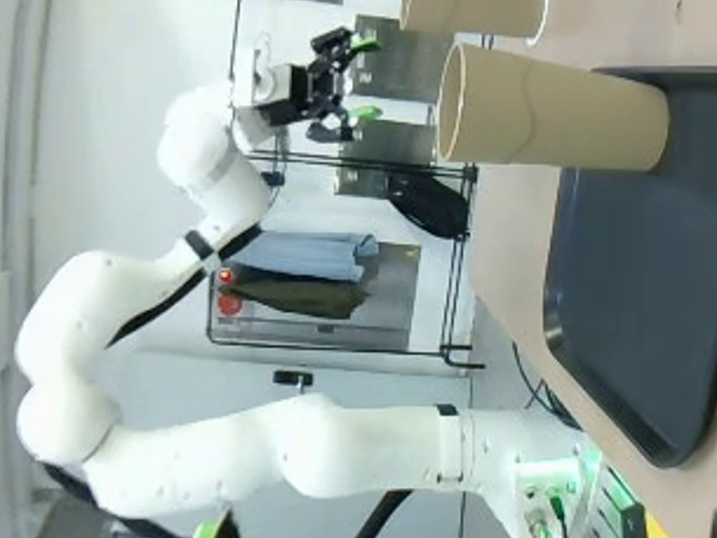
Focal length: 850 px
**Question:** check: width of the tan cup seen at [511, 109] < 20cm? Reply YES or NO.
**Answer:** YES

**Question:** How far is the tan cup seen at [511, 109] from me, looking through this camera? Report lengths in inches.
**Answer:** 22.2

